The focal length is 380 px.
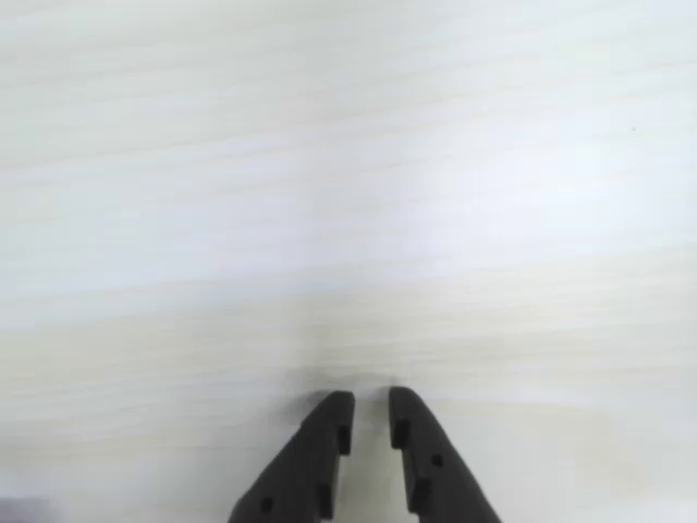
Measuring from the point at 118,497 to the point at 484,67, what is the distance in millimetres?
193

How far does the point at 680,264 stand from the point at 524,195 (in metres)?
0.054

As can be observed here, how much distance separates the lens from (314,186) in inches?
5.01

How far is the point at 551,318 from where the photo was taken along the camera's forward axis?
12.3cm

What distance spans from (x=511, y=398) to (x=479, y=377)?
0.040 feet

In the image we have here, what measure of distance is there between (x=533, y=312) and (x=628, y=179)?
0.169 ft

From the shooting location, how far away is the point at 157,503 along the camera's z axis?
0.442 ft

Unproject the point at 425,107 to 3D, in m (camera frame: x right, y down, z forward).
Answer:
(0.035, -0.059, 0.124)

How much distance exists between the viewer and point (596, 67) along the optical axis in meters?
0.120

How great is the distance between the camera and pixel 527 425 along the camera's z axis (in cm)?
12.5

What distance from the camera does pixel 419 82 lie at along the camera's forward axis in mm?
124

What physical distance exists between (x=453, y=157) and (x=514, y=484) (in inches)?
4.31

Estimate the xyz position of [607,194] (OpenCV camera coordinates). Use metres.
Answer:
(0.092, -0.029, 0.121)

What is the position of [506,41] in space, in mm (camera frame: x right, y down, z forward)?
(61, -79, 122)

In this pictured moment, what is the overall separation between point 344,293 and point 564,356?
2.91 inches

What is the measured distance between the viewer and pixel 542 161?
0.399ft

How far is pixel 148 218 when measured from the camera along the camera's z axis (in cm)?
13.3

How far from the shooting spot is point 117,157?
0.438 feet
